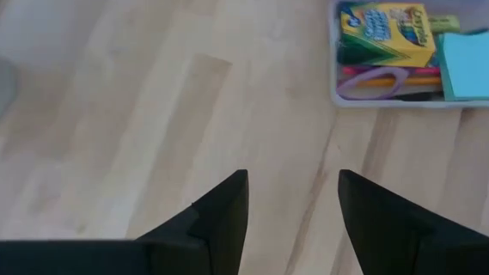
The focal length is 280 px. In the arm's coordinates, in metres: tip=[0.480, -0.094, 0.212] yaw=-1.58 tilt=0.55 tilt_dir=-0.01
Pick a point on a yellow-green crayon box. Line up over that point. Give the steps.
Yellow-green crayon box: pixel (386, 38)
Where the gripper would land: (279, 188)
Error right in the image ~ 0.114 m
Error up in the image ~ 0.156 m
Image right, in the arm's axes = (cos(yaw), sin(yaw)) = (cos(-1.58), sin(-1.58)) = (-0.009, -1.000)
Image up, in the arm's axes = (-sin(yaw), cos(yaw)) = (1.000, -0.009)
Move = error right * image right + error up * image up = 0.114 * (-0.009, -1.000) + 0.156 * (1.000, -0.009) = (0.155, -0.115) m
Target = tip + move = (0.480, -0.094) + (0.155, -0.115) = (0.635, -0.209) m
Length of the move = sqrt(0.155**2 + (-0.115)**2) = 0.193 m
Lined up to begin with (within 0.02 m)? 0.193 >= 0.02, so no
